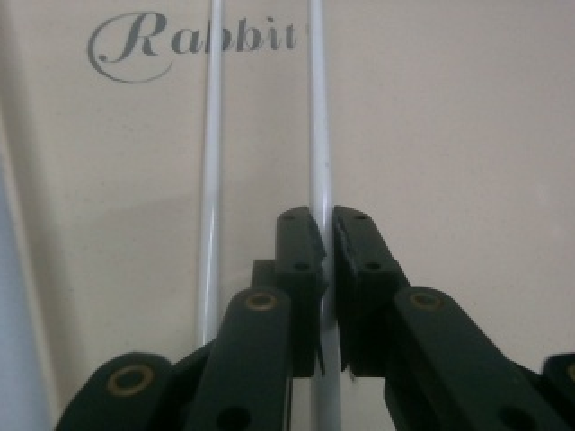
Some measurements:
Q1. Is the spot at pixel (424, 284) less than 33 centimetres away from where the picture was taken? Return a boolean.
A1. True

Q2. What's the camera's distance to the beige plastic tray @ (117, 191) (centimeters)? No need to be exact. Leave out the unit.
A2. 13

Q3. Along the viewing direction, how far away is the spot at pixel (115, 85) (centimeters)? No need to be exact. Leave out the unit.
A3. 14

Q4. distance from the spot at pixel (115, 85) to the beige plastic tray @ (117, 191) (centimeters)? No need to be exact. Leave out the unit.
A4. 4

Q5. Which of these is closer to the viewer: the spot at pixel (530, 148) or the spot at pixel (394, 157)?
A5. spot at pixel (394, 157)

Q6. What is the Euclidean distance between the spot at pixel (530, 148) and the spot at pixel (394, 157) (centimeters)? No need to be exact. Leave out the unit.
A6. 9

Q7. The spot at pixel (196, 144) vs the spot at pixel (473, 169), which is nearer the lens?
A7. spot at pixel (196, 144)

